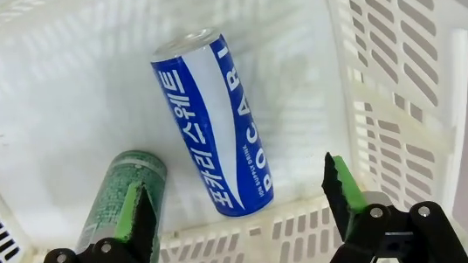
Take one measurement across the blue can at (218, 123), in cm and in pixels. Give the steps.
Physical size: about 4.8 cm
Edges: (183, 138), (250, 110)
Size in pixels = sqrt((250 - 183)^2 + (138 - 110)^2) = 73 px
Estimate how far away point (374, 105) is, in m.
0.204
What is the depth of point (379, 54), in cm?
17.8
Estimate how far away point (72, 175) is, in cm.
26.2
